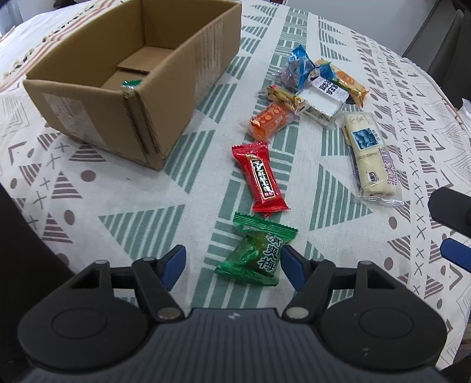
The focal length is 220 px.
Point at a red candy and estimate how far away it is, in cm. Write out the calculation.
Position in the image: (259, 178)
Edges: (248, 143), (271, 213)
Span in the image = √((271 − 248)² + (213 − 143)²) = 74 px
Physical span ≈ 6.6 cm
Depth = focal length × physical span ÷ span in the image = 220 × 6.6 ÷ 74 = 19.6 cm
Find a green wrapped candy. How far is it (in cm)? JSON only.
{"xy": [256, 250], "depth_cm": 15.3}
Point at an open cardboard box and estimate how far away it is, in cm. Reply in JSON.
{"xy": [132, 74], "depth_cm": 22.9}
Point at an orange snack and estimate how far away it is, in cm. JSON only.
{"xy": [269, 119], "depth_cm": 20.2}
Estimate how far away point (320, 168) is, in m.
0.209
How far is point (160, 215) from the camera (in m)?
0.173
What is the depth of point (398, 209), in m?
0.199
